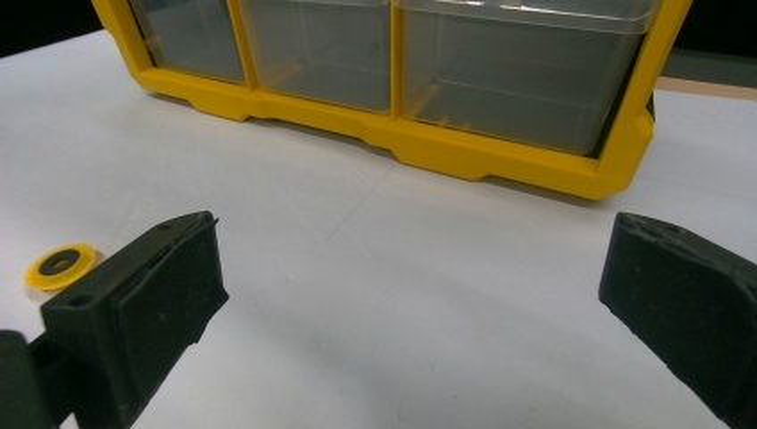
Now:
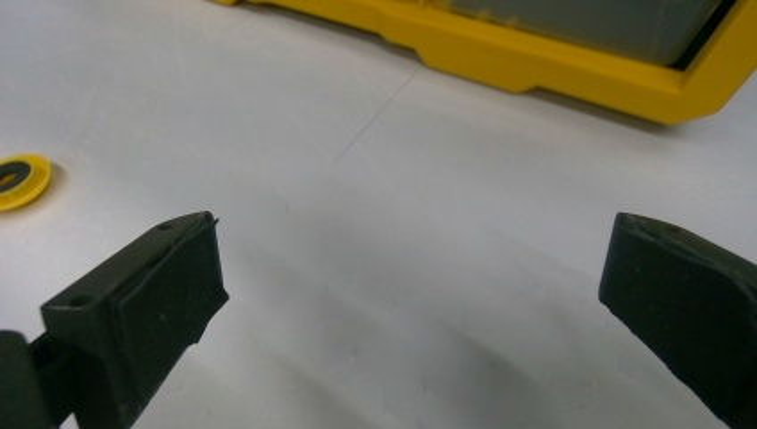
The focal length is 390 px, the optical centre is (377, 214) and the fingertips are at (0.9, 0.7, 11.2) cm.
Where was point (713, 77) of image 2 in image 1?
[616, 163]
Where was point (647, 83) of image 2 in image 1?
[570, 168]
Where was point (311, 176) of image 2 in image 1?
[306, 253]
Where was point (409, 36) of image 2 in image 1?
[386, 140]
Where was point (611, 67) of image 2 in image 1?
[542, 157]
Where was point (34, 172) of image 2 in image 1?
[82, 257]
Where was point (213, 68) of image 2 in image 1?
[227, 171]
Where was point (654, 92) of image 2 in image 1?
[576, 175]
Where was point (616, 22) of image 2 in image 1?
[541, 125]
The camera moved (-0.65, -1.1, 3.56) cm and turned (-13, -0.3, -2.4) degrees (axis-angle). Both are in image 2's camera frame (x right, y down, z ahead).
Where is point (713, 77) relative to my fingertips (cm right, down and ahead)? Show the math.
In image 1: (616, 163)
Lens distortion: small
Without the rotation = (616, 163) rotated by (13, 0.3, 2.4) degrees = (636, 79)
Shift in x = 636 − 713 = -77 px
Pixels from centre = 636 − 377 = 259 px
Depth = (focal length × move right − pixels from centre × move ahead) ÷ shift = (390 × (-0.65) − 259 × 3.56) ÷ (-77) = (-253.5 − 922.04) ÷ (-77) = -1175.54 ÷ (-77) = 15.3 cm
Right of the camera = (x − centre x) × depth ÷ focal length = (713 − 377) × 15.3 ÷ 390 = 13.2 cm
Down from the camera = (y − centre y) × depth ÷ focal length = (77 − 214) × 15.3 ÷ 390 = -5.4 cm
From the fingertips = (right, down, depth) − fingertips = (13.2, -5.4, 15.3) − (0.9, 0.7, 11.2) = (12.3, -6.1, 4.1) cm
Would closing now pinch that exact spot? no
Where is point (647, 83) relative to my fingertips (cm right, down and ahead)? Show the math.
In image 1: (570, 168)
Lens distortion: small
Without the rotation = (570, 168) rotated by (13, 0.3, 2.4) degrees = (587, 83)
Shift in x = 587 − 647 = -60 px
Pixels from centre = 587 − 377 = 210 px
Depth = (focal length × move right − pixels from centre × move ahead) ÷ shift = (390 × (-0.65) − 210 × 3.56) ÷ (-60) = (-253.5 − 747.6) ÷ (-60) = -1001.1 ÷ (-60) = 16.7 cm
Right of the camera ≈ 11.7 cm
Down from the camera ≈ -5.7 cm
From the fingertips = (right, down, depth) − fingertips = (11.7, -5.7, 16.7) − (0.9, 0.7, 11.2) = (10.8, -6.4, 5.5) cm
Would closing now pinch that exact spot? no
